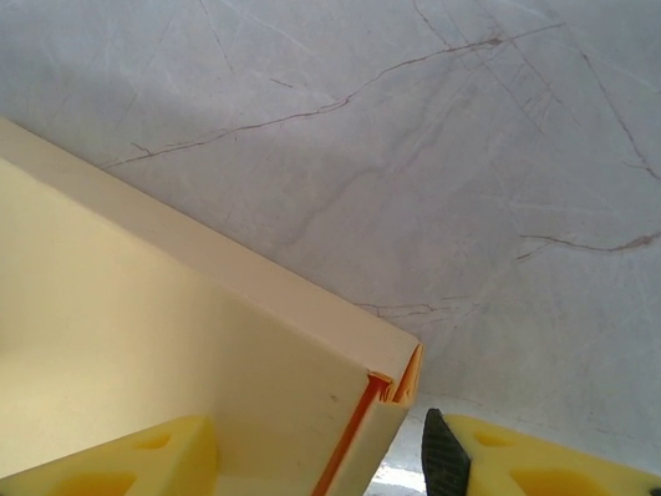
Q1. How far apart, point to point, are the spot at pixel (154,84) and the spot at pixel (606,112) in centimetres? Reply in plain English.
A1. My estimate is 11.6 cm.

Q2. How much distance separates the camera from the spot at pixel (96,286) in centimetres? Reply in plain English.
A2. Roughly 9.9 cm.

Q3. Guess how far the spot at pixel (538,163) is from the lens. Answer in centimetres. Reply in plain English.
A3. 11.0 cm from the camera.

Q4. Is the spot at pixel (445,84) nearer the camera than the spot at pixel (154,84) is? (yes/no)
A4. Yes

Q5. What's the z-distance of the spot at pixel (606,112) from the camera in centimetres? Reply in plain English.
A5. Its depth is about 10.6 cm.

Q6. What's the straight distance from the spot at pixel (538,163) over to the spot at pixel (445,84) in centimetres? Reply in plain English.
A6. Roughly 2.8 cm in a straight line.

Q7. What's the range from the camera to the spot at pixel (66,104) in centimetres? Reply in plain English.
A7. The camera is 14.9 cm from the spot at pixel (66,104).

